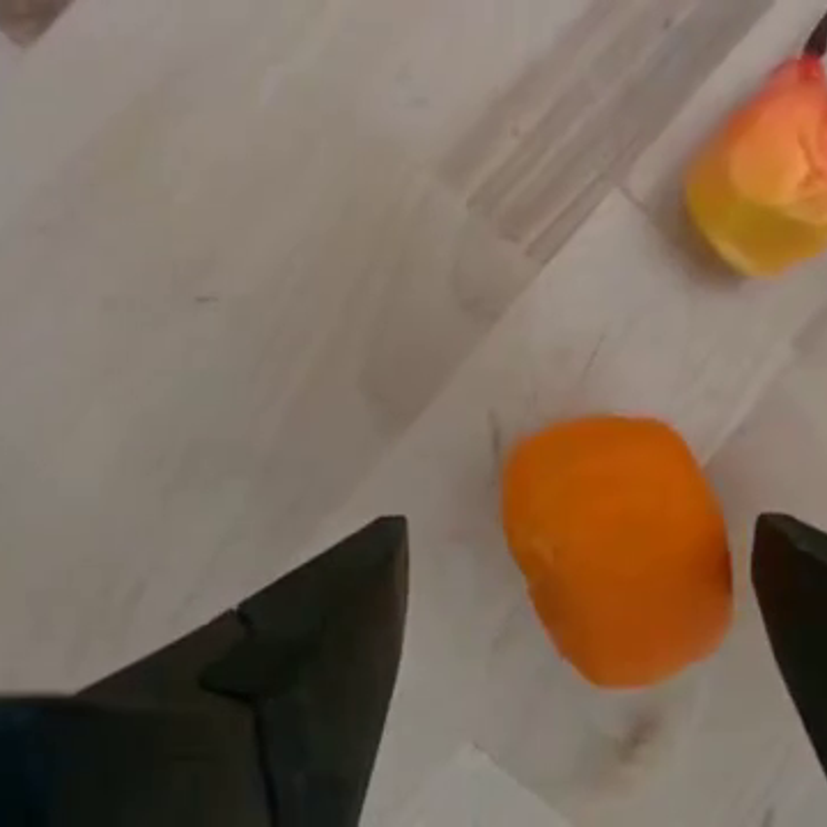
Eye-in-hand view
Operator: Which is the more distant of the small orange fruit at (612,518) and the dark stem at (816,44)?
Robot: The dark stem.
Operator: Jaw opening for the small orange fruit at (612,518)?
Robot: 3.0 cm.
